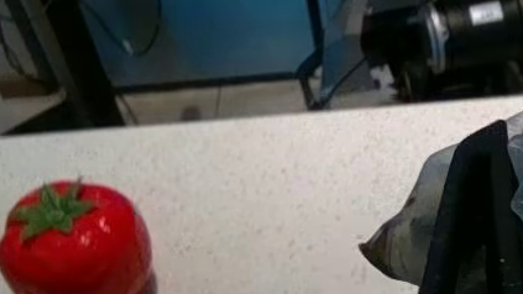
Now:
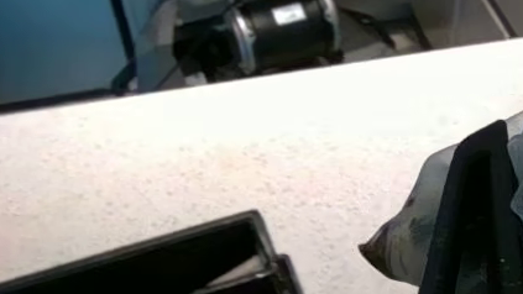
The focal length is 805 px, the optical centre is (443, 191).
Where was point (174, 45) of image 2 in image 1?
[363, 35]
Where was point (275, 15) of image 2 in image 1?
[471, 13]
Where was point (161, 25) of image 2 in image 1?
[351, 13]
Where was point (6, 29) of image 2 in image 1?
[204, 8]
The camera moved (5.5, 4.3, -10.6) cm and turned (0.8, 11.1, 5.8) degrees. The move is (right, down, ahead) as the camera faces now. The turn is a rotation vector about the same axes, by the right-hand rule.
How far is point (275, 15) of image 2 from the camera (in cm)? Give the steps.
Same point in image 1: (471, 13)
Lens distortion: small
Corrected for the turn = (471, 13) rotated by (-0.8, -11.1, -5.8) degrees = (296, 28)
Disparity in x = 296 - 275 = 21 px
Pixels from centre = 296 - 443 = -147 px
Depth = (focal length · move right - pixels from centre · move ahead) / disparity = (805 · 5.5 - (-147) · (-10.6)) / 21 = (4427.5 - 1558.2) / 21 = 2869.3 / 21 = 136.6 cm
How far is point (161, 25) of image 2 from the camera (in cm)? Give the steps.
Same point in image 1: (351, 13)
Lens distortion: small
Corrected for the turn = (351, 13) rotated by (-0.8, -11.1, -5.8) degrees = (170, 36)
Disparity in y = 36 - 25 = 11 px
Pixels from centre = 36 - 191 = -155 px
Depth = (focal length · move down - pixels from centre · move ahead) / disparity = (805 · 4.3 - (-155) · (-10.6)) / 11 = (3461.5 - 1643) / 11 = 1818.5 / 11 = 165.3 cm
